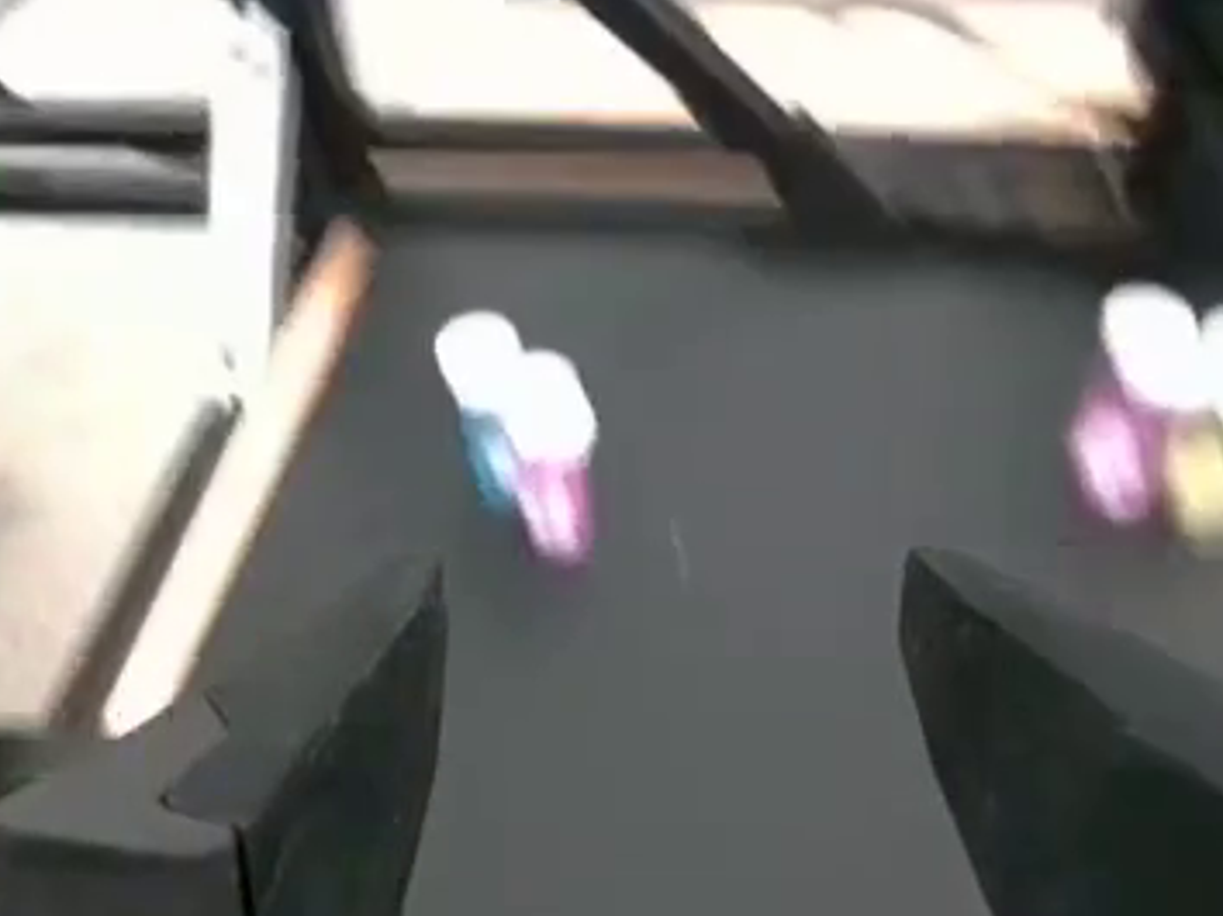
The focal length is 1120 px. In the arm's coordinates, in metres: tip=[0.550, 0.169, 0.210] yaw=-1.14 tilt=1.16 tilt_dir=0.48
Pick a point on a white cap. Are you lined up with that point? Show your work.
White cap: pixel (1148, 323)
Going straight down, the gripper lands: below the image
Error right in the image ≈ 0.150 m
Error up in the image ≈ 0.193 m
Image right, in the arm's axes = (cos(yaw), sin(yaw)) = (cos(-1.14), sin(-1.14)) = (0.418, -0.909)
Image up, in the arm's axes = (-sin(yaw), cos(yaw)) = (0.909, 0.418)
Move = error right · image right + error up · image up = 0.150 · (0.418, -0.909) + 0.193 · (0.909, 0.418) = (0.238, -0.056) m
Goal = tip + move = (0.550, 0.169) + (0.238, -0.056) = (0.788, 0.113) m
Distance to move = √(0.238² + (-0.056)²) = 0.244 m
Lined up (within 0.02 m)? 0.244 ≥ 0.02, so no
